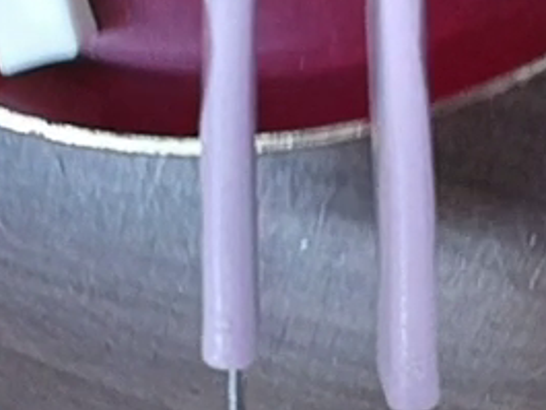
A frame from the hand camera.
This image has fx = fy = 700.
> How far back from the lens is the surface at [151, 223], in cm? No need to be exact.
17 centimetres
> What's the range from the camera to the surface at [44, 122], in cm? No need to be exact.
14 centimetres
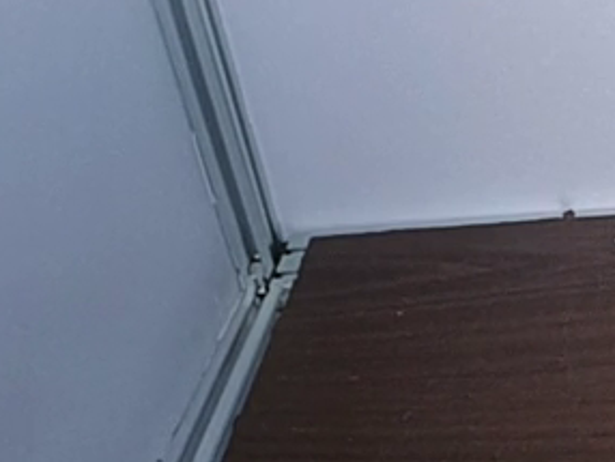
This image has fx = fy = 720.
> How far back from the lens is the surface at [353, 357], in cm? No need to be exact.
38 centimetres
> What's the range from the camera to the surface at [22, 215], in cm? No need to be exact.
30 centimetres
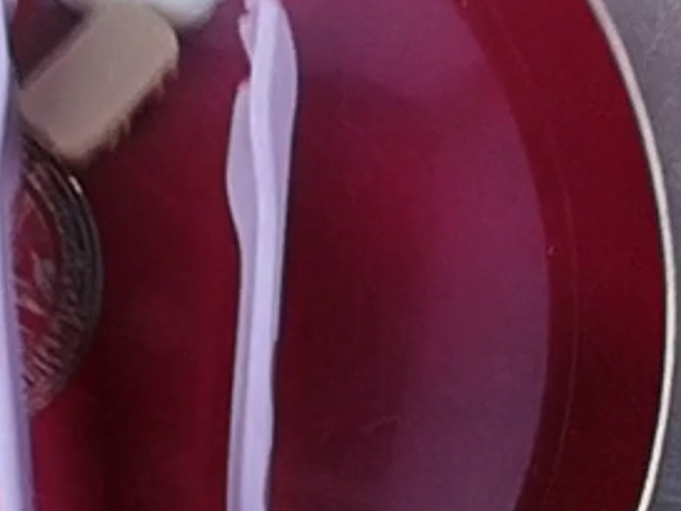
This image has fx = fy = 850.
> How far back from the lens is the surface at [515, 412], in cm? No need to be exact.
18 centimetres
> What's the range from the camera to the surface at [225, 220], in cm? No need to be exact.
17 centimetres
